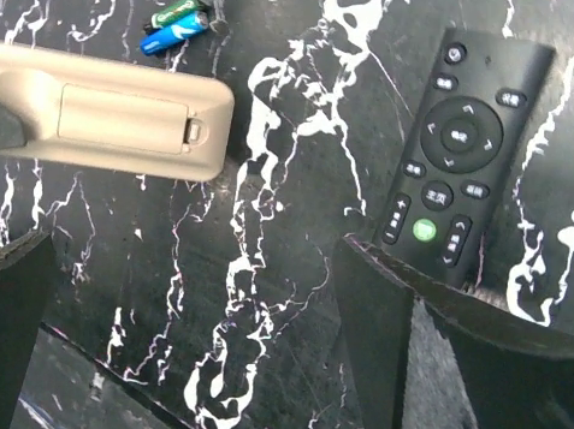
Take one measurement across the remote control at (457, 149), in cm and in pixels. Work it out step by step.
Actual span ≈ 3.9 cm
Opposite edges: (410, 132), (509, 169)
Span in pixels = √((509 - 410)² + (169 - 132)²) = 106 px
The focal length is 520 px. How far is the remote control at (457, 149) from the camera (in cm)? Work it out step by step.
Distance from the camera = focal length × actual span / span in pixels = 520 × 3.9 / 106 = 19.1 cm
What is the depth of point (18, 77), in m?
0.222
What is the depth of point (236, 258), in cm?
28.1
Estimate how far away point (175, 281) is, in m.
0.306
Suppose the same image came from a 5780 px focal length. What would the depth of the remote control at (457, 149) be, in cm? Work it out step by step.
Distance from the camera = focal length × actual span / span in pixels = 5780 × 3.9 / 106 = 212.7 cm
